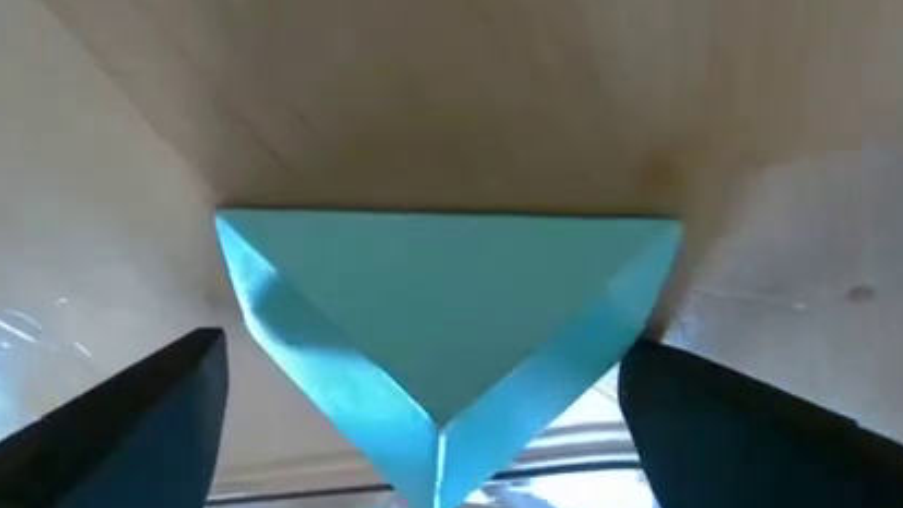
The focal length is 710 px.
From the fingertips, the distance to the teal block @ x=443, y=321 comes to 1.1 inches.
